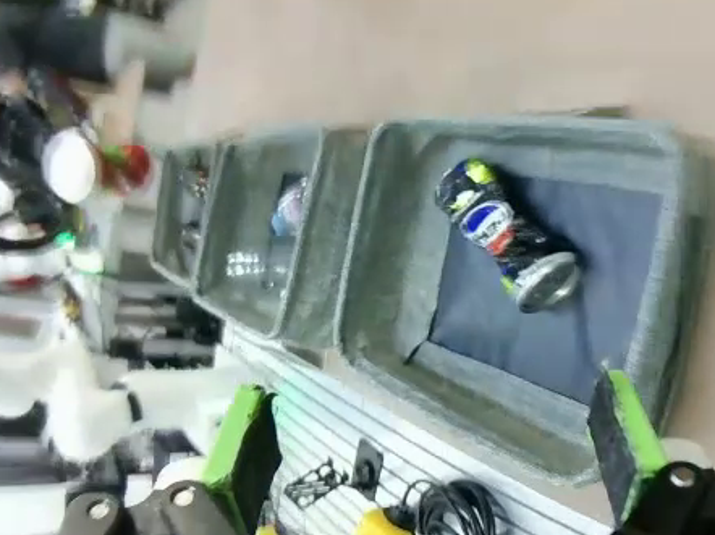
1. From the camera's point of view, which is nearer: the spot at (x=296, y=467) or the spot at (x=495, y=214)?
The spot at (x=495, y=214)
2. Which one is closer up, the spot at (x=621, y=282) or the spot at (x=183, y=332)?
The spot at (x=621, y=282)
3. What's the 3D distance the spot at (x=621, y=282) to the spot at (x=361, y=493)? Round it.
~60 cm
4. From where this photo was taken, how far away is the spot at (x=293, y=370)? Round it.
~103 cm
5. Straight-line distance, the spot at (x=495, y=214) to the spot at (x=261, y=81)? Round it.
~60 cm
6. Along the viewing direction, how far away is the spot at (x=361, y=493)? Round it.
~85 cm
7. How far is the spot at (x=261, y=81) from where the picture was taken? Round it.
~91 cm
